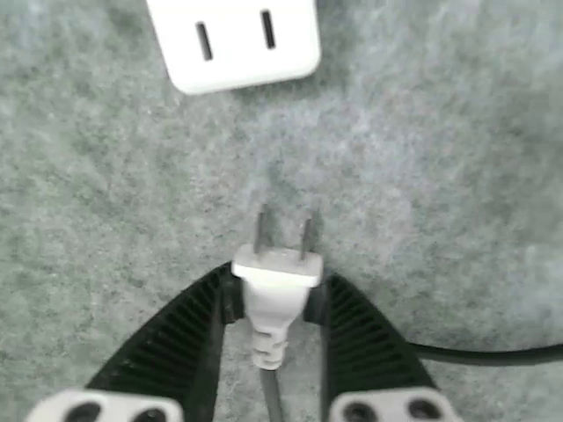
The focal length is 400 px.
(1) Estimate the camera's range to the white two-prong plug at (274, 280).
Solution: 108 millimetres
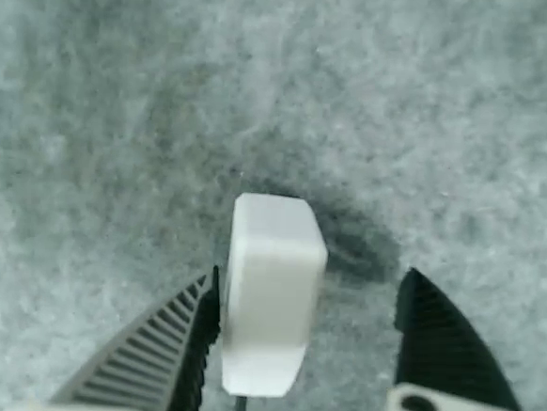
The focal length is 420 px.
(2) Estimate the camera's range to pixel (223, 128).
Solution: 117 millimetres
